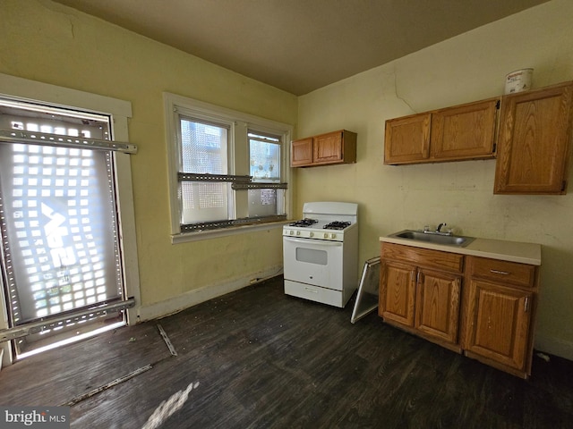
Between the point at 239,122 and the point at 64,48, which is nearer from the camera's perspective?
the point at 64,48

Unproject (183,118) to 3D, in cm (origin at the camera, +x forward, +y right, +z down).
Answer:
(263, -114, -107)

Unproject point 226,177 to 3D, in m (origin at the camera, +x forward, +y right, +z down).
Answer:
(2.96, -0.76, -0.47)

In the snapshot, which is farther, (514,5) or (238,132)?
(238,132)

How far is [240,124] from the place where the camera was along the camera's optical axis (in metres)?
3.05

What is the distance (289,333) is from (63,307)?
2.05 meters

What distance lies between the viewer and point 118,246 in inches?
90.6

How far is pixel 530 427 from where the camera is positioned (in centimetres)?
133

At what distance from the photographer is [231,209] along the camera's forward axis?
3.12 metres

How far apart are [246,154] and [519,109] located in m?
2.65

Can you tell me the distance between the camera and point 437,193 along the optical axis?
2443 mm

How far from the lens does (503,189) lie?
183 cm

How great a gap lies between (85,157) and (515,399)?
3.74 metres

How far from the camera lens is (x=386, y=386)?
5.31 ft

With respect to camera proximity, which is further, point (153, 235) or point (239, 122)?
point (239, 122)

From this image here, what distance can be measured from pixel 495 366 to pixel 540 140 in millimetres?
1679

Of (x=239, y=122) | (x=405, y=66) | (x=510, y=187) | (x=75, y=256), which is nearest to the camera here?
(x=510, y=187)

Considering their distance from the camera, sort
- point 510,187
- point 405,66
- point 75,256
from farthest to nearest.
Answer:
point 405,66 > point 75,256 > point 510,187

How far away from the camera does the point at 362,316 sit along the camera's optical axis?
2.42 metres

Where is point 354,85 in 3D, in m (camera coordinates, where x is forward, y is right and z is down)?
(3.03, 0.87, -1.66)

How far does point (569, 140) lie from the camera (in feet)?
5.21

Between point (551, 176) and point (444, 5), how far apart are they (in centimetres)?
151

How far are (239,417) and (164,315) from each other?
154 cm
